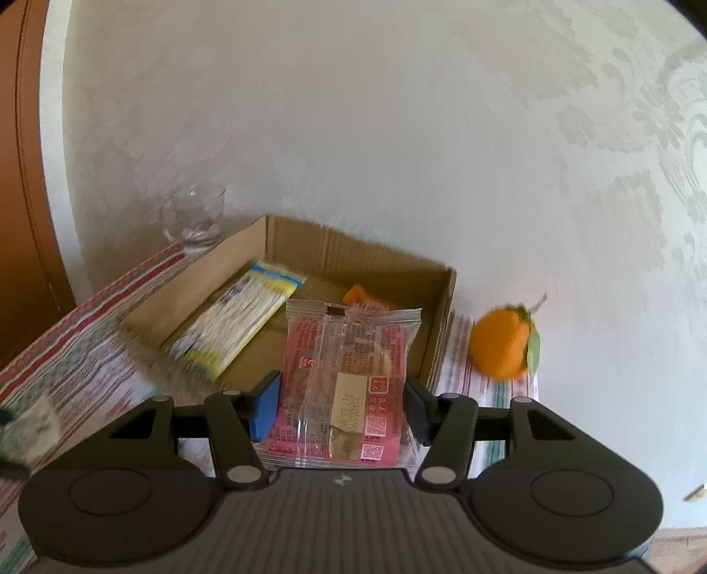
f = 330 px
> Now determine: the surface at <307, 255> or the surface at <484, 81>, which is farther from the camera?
surface at <307, 255>
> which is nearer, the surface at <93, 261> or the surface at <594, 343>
surface at <594, 343>
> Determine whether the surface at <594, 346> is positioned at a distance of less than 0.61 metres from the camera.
yes
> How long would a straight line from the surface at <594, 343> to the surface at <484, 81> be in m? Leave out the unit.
0.362
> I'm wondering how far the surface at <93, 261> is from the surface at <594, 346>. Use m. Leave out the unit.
1.155
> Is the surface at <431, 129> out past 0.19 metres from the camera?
yes
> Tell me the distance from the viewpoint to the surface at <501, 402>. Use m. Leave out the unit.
0.318
